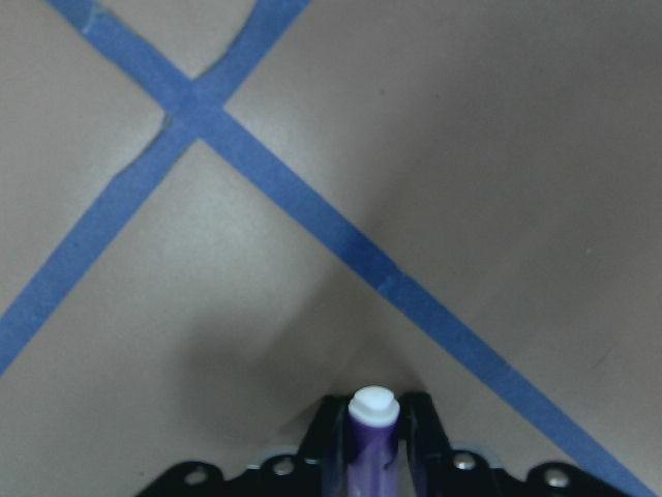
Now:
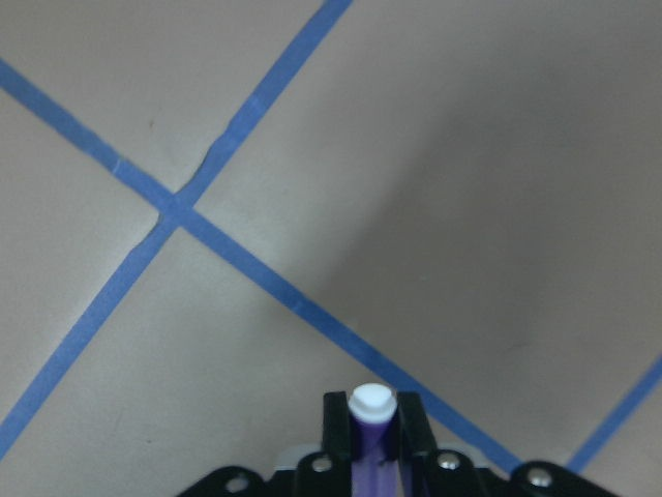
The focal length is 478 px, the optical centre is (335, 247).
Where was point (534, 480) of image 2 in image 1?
on the gripper
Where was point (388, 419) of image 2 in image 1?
moved
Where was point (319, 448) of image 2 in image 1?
on the gripper
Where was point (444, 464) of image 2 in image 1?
on the gripper
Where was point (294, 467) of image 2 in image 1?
on the gripper
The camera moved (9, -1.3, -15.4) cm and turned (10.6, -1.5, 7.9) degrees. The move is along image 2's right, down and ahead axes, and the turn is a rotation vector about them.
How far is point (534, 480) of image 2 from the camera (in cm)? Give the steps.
In image 1: it moves with the camera, so can't triangulate
Estimated depth ≈ 10.4 cm
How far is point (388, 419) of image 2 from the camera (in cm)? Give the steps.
In image 1: it moved, so can't triangulate
Estimated depth ≈ 14.4 cm
